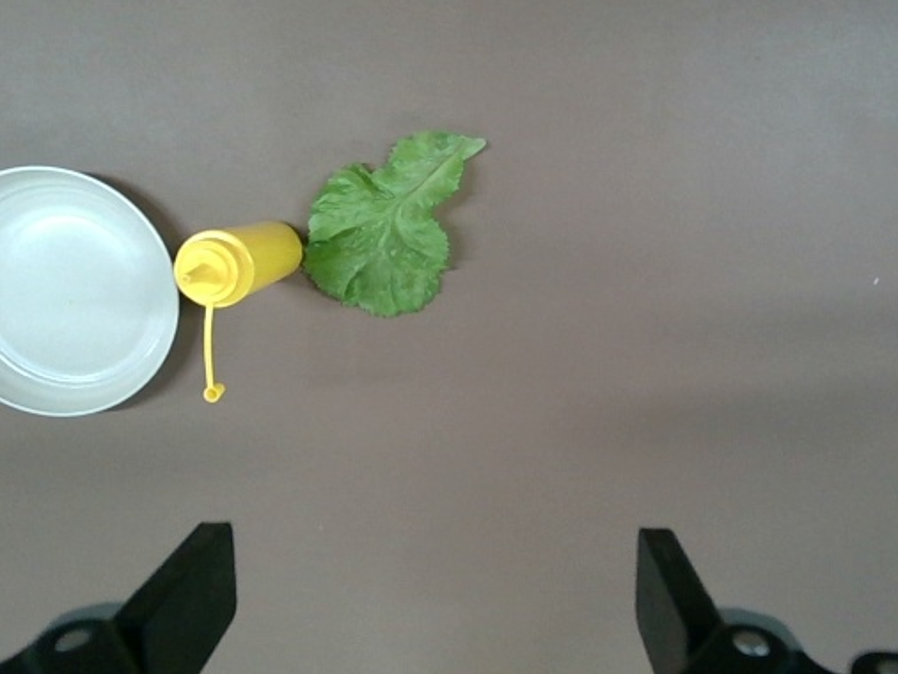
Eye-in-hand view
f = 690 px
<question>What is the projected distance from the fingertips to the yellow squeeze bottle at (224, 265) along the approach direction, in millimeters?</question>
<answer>Close to 248 millimeters.</answer>
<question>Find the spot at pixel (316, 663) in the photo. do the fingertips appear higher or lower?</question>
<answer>In the photo, the fingertips appear higher than the spot at pixel (316, 663).</answer>
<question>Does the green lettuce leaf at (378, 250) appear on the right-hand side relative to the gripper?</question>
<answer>No.</answer>
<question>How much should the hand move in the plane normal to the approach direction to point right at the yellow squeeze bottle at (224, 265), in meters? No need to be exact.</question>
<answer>It's 0.14 meters left and 0.05 meters up in the gripper's frame.</answer>
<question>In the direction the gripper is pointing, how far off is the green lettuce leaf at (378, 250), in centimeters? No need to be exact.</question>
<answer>About 38 centimeters along the axis.</answer>
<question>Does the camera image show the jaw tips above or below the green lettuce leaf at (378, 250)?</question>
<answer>In the camera image, the jaw tips are below the green lettuce leaf at (378, 250).</answer>
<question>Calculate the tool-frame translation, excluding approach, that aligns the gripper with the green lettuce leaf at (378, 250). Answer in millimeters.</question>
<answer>To line the gripper up with the green lettuce leaf at (378, 250) in its own frame, it should move 70 millimeters left and 49 millimeters up.</answer>
